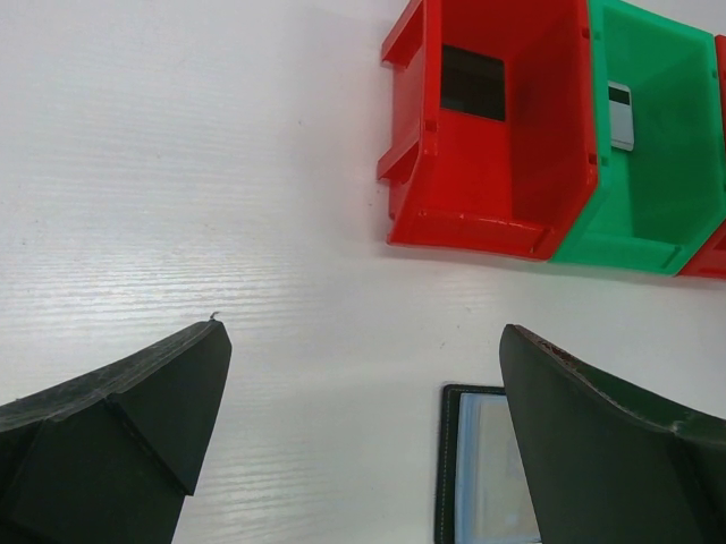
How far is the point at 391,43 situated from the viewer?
0.328m

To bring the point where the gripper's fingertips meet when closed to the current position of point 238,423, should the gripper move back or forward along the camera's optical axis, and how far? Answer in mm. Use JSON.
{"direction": "forward", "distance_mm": 135}

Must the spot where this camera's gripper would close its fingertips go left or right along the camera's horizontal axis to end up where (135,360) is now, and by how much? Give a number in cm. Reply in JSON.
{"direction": "left", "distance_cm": 4.9}

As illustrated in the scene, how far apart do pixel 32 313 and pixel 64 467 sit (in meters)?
0.227

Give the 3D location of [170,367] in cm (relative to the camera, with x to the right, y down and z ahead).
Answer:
(-4.3, 2.1, 11.0)

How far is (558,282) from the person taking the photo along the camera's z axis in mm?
375

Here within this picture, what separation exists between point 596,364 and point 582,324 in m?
0.032

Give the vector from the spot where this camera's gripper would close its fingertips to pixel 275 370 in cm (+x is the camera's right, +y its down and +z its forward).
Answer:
(-5.2, 4.1, 14.7)

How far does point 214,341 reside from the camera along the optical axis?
5.49 inches

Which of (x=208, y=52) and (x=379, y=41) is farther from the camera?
(x=379, y=41)

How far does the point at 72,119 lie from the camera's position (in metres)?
0.283

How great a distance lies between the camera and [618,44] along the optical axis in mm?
361

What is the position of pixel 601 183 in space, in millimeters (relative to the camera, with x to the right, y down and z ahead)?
(148, -55, 299)

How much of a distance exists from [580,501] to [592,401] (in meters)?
0.019

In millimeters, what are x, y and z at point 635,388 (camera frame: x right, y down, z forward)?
(52, 22, 91)

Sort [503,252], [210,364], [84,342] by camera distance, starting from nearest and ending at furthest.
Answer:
[210,364] < [84,342] < [503,252]

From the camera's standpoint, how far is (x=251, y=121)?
0.316 meters

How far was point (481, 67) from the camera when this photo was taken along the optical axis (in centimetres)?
37.6

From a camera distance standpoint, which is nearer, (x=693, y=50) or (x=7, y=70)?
(x=7, y=70)

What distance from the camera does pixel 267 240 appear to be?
30.8 cm

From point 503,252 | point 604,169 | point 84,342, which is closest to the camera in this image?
point 84,342

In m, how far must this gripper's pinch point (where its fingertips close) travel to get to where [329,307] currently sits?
0.165

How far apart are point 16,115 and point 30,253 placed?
3.06 inches

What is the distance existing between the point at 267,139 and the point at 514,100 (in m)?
0.193

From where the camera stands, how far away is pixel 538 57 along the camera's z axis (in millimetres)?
354

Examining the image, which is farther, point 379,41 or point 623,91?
point 623,91

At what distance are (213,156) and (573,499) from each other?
0.906 feet
